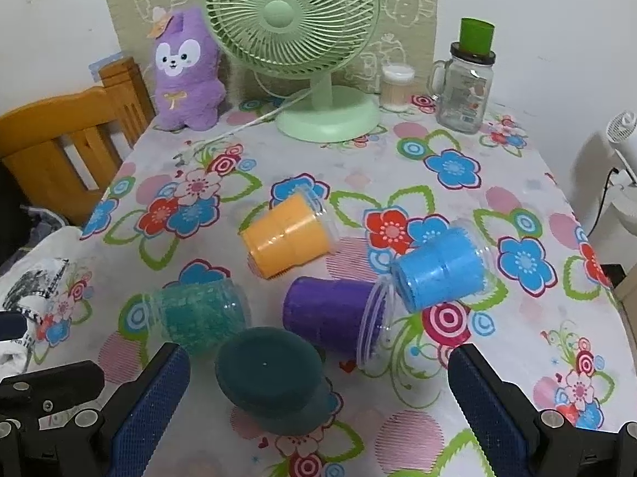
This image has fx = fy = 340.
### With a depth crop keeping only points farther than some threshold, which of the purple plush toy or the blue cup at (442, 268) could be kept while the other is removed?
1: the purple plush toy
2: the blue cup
1: the purple plush toy

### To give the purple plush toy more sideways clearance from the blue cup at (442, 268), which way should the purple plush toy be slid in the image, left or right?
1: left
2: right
1: left

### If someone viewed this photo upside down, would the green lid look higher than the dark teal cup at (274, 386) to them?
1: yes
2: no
2: no

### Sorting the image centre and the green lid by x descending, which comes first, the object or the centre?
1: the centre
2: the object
2: the object

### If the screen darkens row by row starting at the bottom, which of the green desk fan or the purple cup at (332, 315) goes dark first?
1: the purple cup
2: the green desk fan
1: the purple cup

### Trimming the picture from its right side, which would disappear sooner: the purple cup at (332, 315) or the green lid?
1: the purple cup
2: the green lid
2: the green lid

